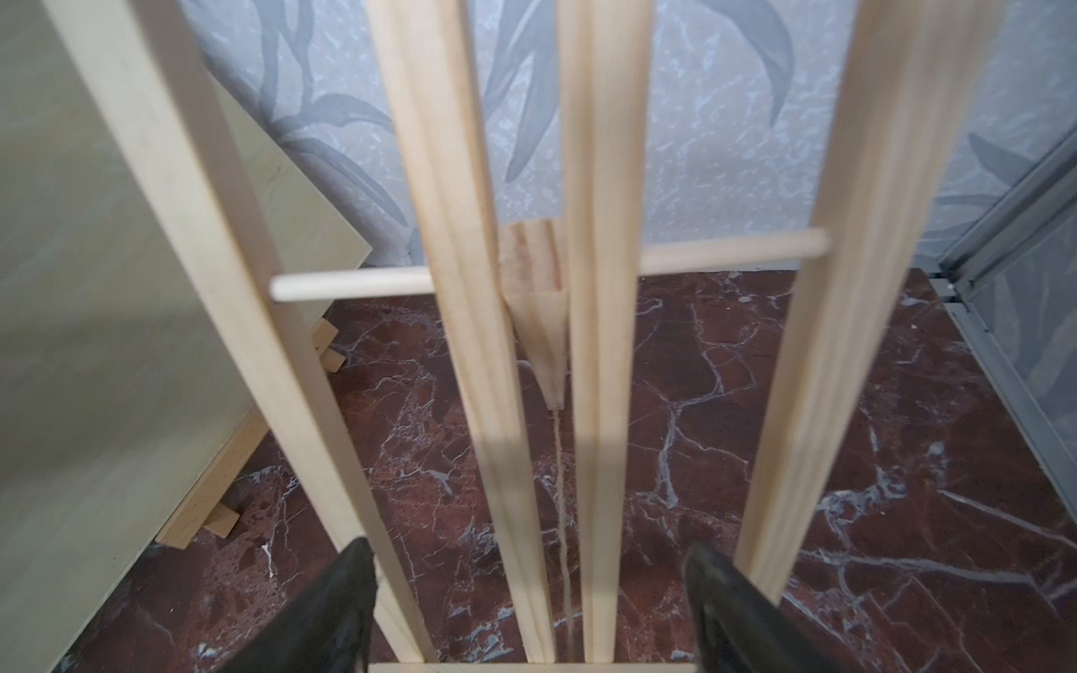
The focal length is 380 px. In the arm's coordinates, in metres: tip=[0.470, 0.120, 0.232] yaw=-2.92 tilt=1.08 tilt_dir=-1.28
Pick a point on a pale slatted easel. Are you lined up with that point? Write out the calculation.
Pale slatted easel: at (917, 50)
Where the gripper would land if it went straight down: (549, 580)
Error right in the picture ≈ 0.076 m
Error up in the picture ≈ 0.063 m
Picture right, in the arm's axes = (cos(yaw), sin(yaw)) = (cos(-2.92), sin(-2.92)) = (-0.976, -0.220)
Picture up, in the arm's axes = (-sin(yaw), cos(yaw)) = (0.220, -0.976)
Move = error right · picture right + error up · picture up = 0.076 · (-0.976, -0.220) + 0.063 · (0.220, -0.976) = (-0.060, -0.078) m
Goal = tip + move = (0.470, 0.120) + (-0.060, -0.078) = (0.410, 0.042) m
Length of the move = √((-0.060)² + (-0.078)²) = 0.098 m
Lined up (within 0.02 m)? 0.098 ≥ 0.02, so no
